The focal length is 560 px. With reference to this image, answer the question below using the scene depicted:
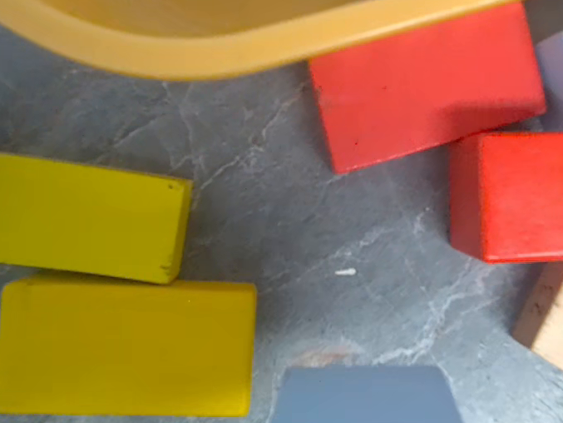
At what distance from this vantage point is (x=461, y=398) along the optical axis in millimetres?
160

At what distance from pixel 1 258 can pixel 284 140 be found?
0.073 m

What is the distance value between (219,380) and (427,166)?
0.076 metres

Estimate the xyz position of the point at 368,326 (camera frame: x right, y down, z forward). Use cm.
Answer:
(2.6, 3.0, 15.9)

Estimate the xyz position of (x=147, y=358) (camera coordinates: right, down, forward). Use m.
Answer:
(-0.031, 0.032, 0.146)

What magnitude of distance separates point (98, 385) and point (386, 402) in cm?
8.1

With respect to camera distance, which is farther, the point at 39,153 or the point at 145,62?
the point at 39,153

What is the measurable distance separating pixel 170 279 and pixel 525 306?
9.8cm

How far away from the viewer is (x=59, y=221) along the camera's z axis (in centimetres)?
14.6

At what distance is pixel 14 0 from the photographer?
9.0 cm

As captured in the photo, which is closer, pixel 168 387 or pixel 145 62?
pixel 145 62

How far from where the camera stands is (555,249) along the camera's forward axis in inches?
5.02

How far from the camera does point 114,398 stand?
14.7cm

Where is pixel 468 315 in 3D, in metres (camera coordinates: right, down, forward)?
(0.055, 0.028, 0.158)

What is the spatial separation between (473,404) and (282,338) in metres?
0.058

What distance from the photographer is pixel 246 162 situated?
0.157 meters

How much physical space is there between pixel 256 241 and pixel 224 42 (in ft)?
0.248

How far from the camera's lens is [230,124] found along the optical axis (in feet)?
0.512

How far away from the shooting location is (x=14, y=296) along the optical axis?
146mm

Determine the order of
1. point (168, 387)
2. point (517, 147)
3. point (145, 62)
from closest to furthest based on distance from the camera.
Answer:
point (145, 62) → point (517, 147) → point (168, 387)

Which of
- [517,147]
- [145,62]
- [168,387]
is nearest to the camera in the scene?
[145,62]

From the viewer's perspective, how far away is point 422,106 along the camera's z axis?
0.139m
